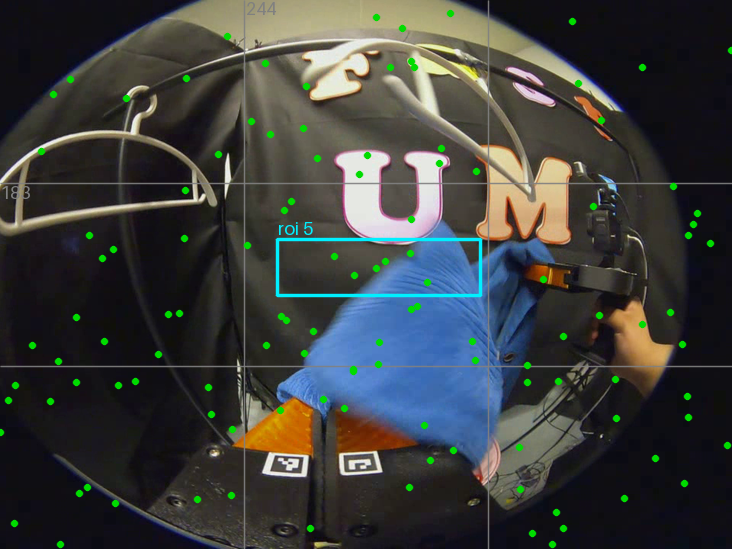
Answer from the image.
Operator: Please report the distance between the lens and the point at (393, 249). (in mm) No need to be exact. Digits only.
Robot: 621
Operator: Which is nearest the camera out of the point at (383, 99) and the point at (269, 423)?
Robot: point at (269, 423)
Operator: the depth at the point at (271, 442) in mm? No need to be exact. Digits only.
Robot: 70
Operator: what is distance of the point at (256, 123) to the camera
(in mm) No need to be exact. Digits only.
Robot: 542
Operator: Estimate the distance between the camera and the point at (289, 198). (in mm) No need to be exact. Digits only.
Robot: 609
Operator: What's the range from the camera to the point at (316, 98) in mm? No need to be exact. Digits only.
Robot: 536
